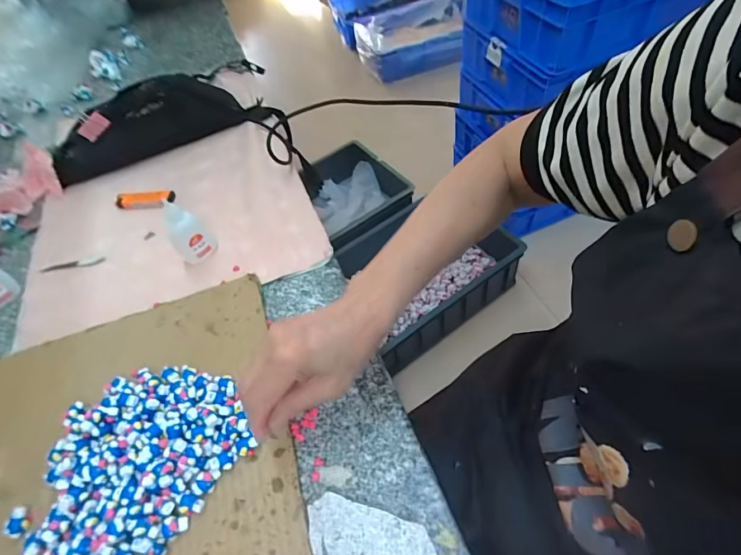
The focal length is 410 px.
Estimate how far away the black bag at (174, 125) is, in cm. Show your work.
Edges: (60, 183), (276, 109)
Real size parallel to the image plane ≈ 35.0 cm
Size in the image = √((276 − 60)² + (183 − 109)²) = 228 px
Distance = focal length × real size / size in the image = 410 × 35.0 / 228 = 62.9 cm
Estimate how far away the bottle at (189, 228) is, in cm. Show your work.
Edges: (164, 202), (206, 258)
Real size parallel to the image plane ≈ 8.2 cm
Size in the image = √((206 − 164)² + (258 − 202)²) = 70 px
Distance = focal length × real size / size in the image = 410 × 8.2 / 70 = 48.0 cm
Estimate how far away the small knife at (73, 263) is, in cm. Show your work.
Edges: (40, 270), (105, 260)
Real size parallel to the image plane ≈ 8.4 cm
Size in the image = √((105 − 40)² + (270 − 260)²) = 66 px
Distance = focal length × real size / size in the image = 410 × 8.4 / 66 = 52.2 cm
